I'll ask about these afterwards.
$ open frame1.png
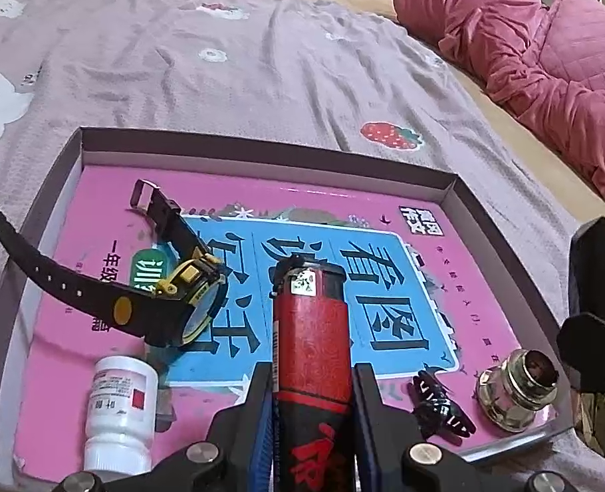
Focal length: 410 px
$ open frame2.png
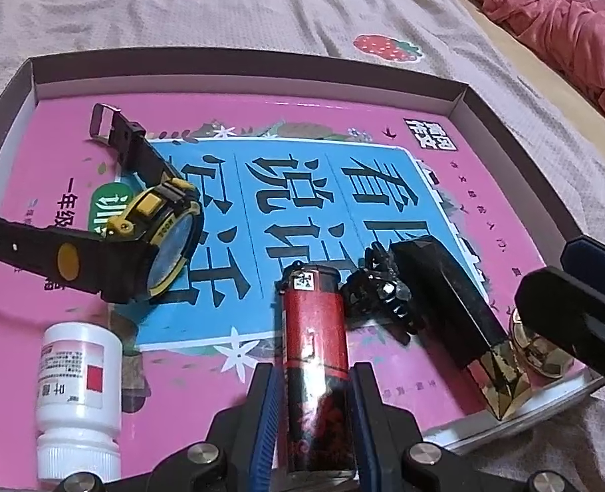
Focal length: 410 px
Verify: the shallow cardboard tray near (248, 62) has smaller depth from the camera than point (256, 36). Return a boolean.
True
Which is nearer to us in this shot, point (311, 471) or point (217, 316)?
point (311, 471)
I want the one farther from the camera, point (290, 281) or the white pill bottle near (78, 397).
point (290, 281)
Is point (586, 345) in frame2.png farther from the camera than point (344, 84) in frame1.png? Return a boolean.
False
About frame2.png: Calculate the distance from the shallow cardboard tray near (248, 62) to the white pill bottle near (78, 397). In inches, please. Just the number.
8.2
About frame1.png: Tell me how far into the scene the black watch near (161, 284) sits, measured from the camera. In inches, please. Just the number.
6.0
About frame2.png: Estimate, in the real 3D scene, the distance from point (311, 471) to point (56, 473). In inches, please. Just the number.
2.9
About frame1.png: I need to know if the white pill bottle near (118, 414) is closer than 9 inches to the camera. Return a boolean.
True
